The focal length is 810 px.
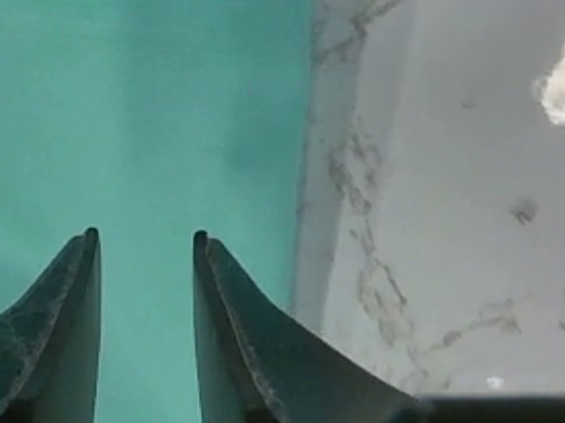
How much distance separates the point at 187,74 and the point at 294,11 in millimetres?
29

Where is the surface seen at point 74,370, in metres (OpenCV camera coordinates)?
(-0.029, 0.022, 0.111)

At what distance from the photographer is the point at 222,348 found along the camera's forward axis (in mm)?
106

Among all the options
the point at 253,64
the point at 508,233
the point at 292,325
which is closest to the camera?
the point at 292,325

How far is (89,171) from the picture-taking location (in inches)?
7.83

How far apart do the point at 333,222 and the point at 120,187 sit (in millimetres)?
54

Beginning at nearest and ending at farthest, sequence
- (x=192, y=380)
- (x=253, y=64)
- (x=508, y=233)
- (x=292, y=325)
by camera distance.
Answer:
(x=292, y=325), (x=253, y=64), (x=508, y=233), (x=192, y=380)

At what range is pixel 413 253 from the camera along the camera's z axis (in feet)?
0.661

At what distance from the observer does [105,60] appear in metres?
0.181

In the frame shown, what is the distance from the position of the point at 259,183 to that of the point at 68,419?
94 millimetres

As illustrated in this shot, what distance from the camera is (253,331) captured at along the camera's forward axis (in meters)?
0.100

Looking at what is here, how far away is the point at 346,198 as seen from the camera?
0.200 metres

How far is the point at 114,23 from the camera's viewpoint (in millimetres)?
175

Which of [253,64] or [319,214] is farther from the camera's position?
[319,214]

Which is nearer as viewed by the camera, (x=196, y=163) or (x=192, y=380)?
(x=196, y=163)

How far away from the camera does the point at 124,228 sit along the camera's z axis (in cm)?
20.5

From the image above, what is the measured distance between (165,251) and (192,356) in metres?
0.033

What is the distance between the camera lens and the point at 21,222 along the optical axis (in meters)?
0.211

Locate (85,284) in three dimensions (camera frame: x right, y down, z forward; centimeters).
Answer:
(-3.1, 1.2, 12.5)

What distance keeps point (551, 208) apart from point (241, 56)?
0.253ft

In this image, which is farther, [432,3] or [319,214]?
[319,214]

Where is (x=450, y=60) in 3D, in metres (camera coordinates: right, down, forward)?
(0.037, -0.034, 0.183)

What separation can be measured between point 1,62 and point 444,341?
129 mm
